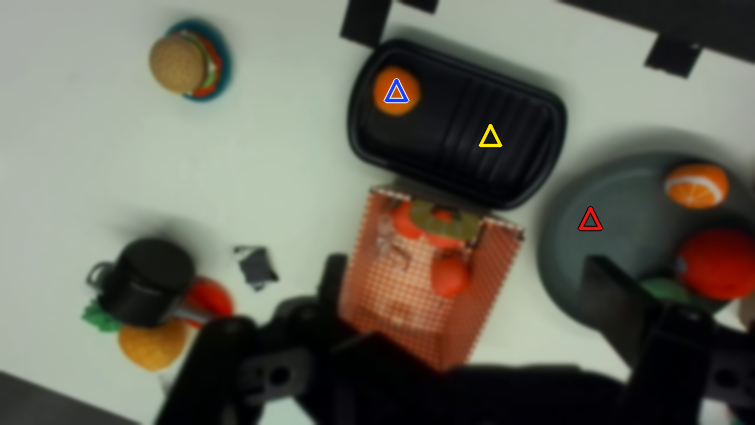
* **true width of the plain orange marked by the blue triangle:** 0.06 metres
